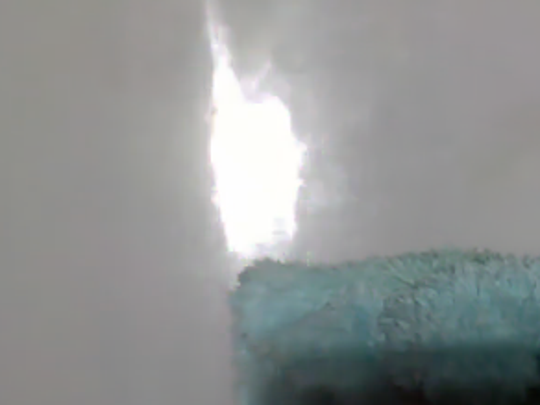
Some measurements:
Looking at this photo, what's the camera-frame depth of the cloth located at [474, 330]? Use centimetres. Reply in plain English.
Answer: The cloth located at [474, 330] is at a depth of 15.7 cm.
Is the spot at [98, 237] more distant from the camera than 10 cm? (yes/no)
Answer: Yes.
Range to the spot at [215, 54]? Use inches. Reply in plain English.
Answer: In camera coordinates, the spot at [215, 54] has a depth of 9.6 in.
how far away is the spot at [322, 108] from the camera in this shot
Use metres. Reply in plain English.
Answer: Seen from the camera, the spot at [322, 108] lies at a depth of 0.242 m.
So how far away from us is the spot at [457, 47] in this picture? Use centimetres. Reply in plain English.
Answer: The distance between the lens and the spot at [457, 47] is 24.3 cm.
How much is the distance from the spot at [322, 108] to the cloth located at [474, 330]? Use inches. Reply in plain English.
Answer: The real-world distance between the spot at [322, 108] and the cloth located at [474, 330] is approximately 4.0 in.
